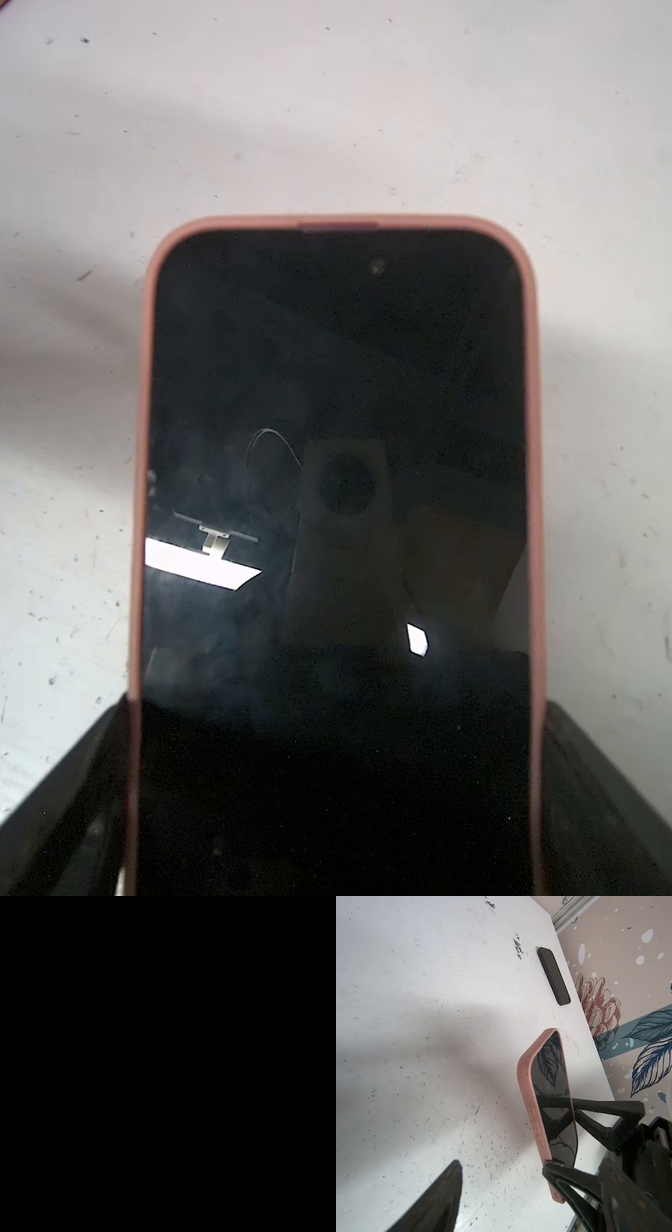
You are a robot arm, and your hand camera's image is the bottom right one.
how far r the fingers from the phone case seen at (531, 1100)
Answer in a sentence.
The phone case seen at (531, 1100) sits 4.4 centimetres from the gripper's fingertips.
